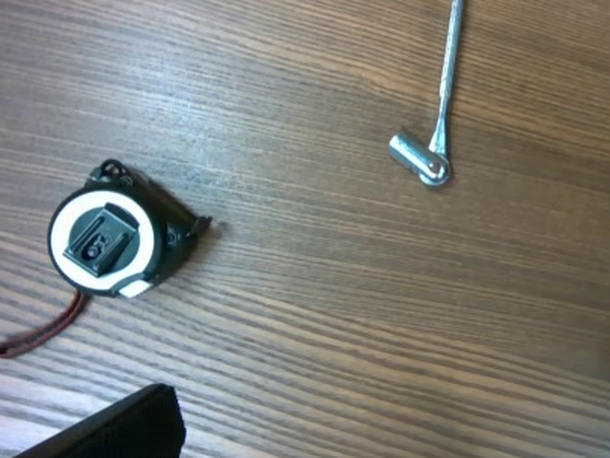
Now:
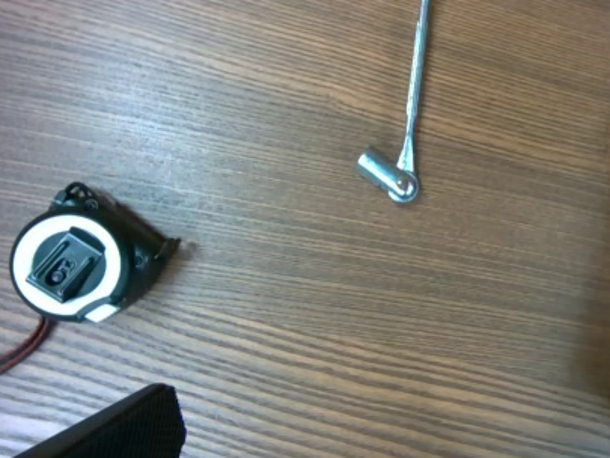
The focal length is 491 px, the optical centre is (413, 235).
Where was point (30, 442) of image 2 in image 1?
[64, 414]
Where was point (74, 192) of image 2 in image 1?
[109, 169]
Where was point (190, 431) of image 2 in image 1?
[218, 409]
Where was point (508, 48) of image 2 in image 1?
[544, 29]
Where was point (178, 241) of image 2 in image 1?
[209, 220]
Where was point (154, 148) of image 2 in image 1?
[186, 127]
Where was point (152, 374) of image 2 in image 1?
[182, 351]
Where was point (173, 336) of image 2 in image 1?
[203, 314]
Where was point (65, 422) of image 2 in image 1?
[96, 396]
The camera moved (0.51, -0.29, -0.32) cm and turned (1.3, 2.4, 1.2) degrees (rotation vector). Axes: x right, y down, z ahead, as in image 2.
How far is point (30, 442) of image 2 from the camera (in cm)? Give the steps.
Match in image 1: (64, 414)
Lens distortion: small
Without the rotation = (64, 414) rotated by (-1.3, -2.4, -1.2) degrees = (33, 440)
Disparity in x = 33 - 30 = 3 px, too small to triangulate
Depth ≈ 24.7 cm
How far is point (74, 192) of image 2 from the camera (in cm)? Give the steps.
Match in image 1: (109, 169)
Lens distortion: small
Without the rotation = (109, 169) rotated by (-1.3, -2.4, -1.2) degrees = (79, 185)
Disparity in y = 185 - 192 = -7 px, too small to triangulate
Depth ≈ 24.6 cm
